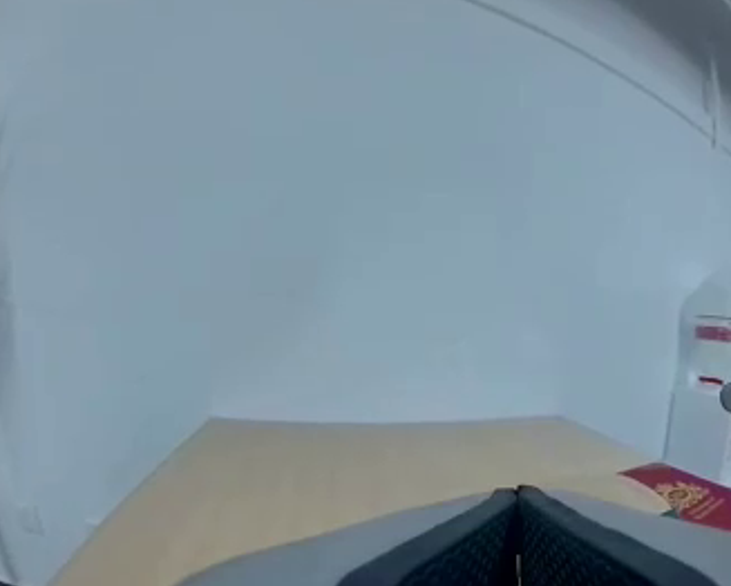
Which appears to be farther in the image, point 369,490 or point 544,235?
point 544,235

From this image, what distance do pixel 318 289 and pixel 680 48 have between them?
2079mm

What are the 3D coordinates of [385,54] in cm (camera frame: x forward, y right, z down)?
(89.8, 1.0, -67.7)

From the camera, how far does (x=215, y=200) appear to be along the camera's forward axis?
0.853m

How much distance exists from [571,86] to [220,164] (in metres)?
1.119

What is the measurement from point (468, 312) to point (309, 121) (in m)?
0.649

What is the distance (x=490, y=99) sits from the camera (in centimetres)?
91.7

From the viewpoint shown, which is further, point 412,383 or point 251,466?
point 412,383

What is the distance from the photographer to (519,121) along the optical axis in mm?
922

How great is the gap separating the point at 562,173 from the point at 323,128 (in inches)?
28.48

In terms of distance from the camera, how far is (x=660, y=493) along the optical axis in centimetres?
30.3

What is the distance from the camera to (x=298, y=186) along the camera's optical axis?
868 mm

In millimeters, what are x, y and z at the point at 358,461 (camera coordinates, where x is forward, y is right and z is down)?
(613, -28, 313)

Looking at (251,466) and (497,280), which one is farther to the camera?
(497,280)

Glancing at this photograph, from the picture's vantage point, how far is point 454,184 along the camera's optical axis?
2.943ft

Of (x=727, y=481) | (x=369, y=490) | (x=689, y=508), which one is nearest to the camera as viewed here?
(x=689, y=508)

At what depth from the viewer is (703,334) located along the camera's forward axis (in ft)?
2.724

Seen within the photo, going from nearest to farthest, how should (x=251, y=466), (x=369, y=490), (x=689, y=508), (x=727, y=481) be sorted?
(x=689, y=508), (x=369, y=490), (x=251, y=466), (x=727, y=481)

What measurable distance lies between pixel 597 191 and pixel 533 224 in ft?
1.026

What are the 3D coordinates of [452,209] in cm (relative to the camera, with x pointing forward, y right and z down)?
(89.4, 22.5, -23.2)

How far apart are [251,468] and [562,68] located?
1.446 m

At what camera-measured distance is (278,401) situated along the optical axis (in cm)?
84.1

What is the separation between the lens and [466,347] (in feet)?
2.879
